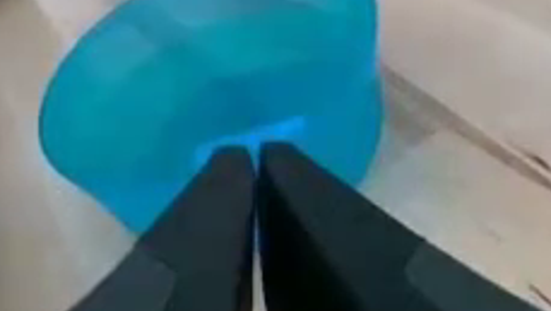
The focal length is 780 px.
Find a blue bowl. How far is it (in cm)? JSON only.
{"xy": [232, 59], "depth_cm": 31.2}
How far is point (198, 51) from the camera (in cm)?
31.3
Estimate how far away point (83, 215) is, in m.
0.29
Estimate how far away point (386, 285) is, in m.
0.07
